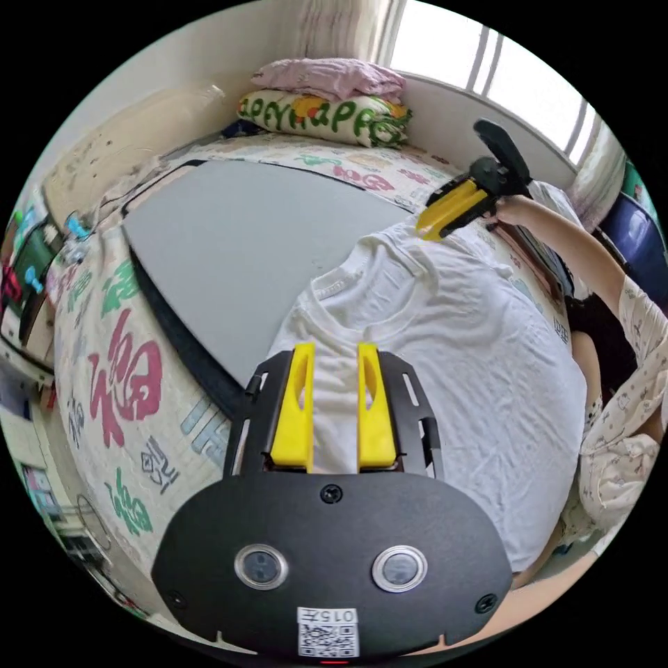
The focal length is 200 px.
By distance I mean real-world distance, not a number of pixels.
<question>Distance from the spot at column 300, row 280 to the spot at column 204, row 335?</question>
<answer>8.1 inches</answer>
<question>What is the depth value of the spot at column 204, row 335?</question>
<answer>11.8 inches</answer>
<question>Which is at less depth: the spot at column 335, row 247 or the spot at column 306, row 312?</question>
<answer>The spot at column 306, row 312</answer>
